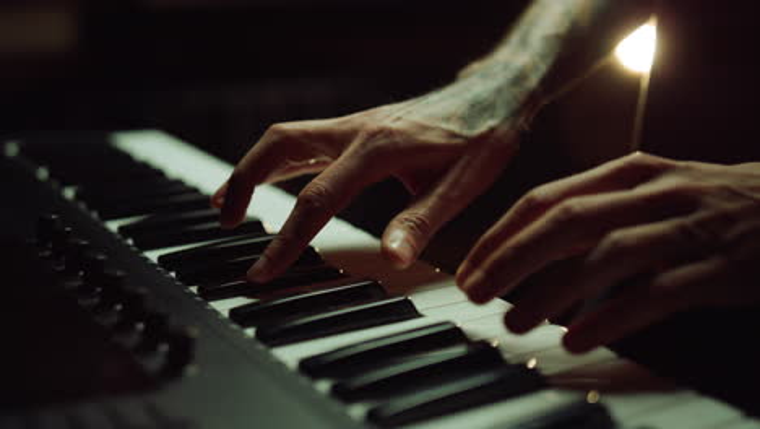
[INFO] the keyboard key @ x=419, y=372 depth from viewpoint: 59.0 cm.
